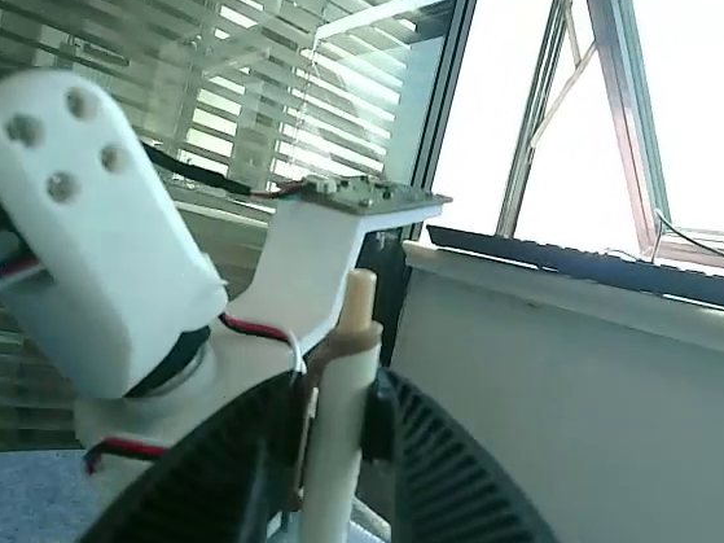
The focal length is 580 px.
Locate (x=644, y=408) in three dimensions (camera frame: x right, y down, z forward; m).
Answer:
(0.228, 0.111, 0.472)

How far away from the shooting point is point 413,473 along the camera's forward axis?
9.5 cm

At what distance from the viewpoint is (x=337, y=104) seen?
70.7 cm

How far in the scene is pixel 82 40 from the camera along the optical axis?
1.815 feet

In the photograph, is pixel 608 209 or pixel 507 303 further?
pixel 608 209

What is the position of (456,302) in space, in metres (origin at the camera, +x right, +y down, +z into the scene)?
(0.109, 0.036, 0.671)

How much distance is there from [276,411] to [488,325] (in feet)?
1.766

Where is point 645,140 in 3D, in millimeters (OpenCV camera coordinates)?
(434, -200, 897)

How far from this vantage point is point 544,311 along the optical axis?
1.857ft

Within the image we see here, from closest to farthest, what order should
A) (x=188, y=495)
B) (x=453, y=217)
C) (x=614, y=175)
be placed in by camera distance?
(x=188, y=495)
(x=453, y=217)
(x=614, y=175)

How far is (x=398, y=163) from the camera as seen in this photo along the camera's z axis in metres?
0.755

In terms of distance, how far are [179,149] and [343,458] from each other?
1.818 feet

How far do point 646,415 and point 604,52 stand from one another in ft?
1.968

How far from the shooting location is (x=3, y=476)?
479mm

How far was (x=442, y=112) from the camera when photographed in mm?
745

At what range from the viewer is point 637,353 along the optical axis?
482mm

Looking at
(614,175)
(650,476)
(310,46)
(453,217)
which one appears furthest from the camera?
(614,175)

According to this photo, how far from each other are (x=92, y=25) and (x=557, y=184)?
0.647 m

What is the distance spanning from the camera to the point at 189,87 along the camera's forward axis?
61.3 centimetres

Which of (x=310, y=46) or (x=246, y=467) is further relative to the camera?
(x=310, y=46)

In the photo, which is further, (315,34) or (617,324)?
(315,34)

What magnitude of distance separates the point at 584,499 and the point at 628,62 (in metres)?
0.638

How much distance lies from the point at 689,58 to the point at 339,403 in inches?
33.94
